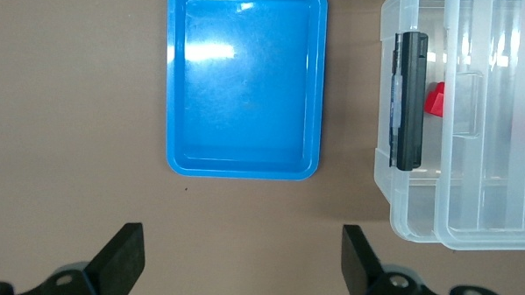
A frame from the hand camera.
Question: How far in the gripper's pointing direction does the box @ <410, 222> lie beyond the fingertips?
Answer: 30.8 cm

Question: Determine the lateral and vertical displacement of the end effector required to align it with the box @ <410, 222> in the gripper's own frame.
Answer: Right 21.9 cm and down 11.6 cm

